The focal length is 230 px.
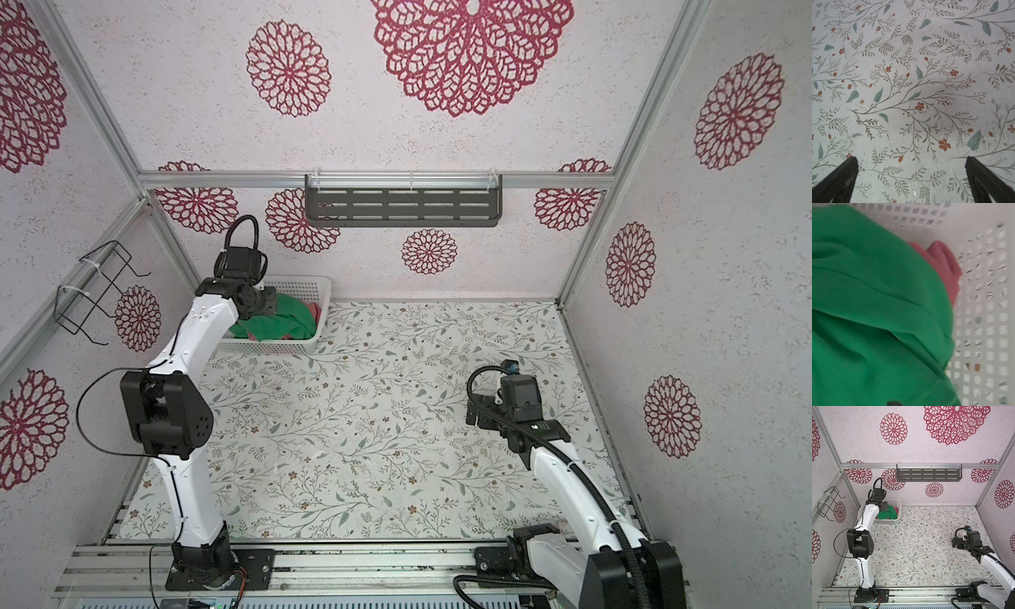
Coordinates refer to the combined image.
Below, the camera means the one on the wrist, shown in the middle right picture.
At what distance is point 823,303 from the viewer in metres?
0.170

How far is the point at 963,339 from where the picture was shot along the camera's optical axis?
0.274 metres

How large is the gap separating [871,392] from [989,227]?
0.600ft

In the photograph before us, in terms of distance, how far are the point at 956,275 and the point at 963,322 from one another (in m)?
0.046

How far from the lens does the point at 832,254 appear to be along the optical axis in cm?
20.1

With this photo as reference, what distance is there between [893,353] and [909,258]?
0.082m

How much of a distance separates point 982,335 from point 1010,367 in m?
0.033

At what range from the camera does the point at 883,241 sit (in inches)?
8.62

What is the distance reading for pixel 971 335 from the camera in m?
0.262

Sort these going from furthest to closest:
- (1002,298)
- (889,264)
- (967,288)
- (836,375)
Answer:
(967,288), (1002,298), (889,264), (836,375)

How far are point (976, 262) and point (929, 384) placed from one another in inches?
5.40

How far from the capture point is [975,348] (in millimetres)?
249

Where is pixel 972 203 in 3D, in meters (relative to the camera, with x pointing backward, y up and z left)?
(-0.264, 0.097, -0.056)

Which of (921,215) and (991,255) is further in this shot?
(921,215)

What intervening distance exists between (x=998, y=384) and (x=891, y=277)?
0.379ft

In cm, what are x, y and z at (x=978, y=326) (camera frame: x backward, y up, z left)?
(-25.4, -1.9, -5.5)

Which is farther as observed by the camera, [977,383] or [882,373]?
[977,383]

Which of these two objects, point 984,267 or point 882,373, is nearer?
point 882,373

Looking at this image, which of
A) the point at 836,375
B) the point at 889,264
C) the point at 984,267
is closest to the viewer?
the point at 836,375

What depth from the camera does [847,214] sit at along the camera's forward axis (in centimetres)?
22.0

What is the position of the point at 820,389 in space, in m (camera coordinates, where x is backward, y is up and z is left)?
(-0.163, -0.059, 0.067)

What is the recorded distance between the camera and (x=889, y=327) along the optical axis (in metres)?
0.184

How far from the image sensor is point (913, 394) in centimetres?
18.1
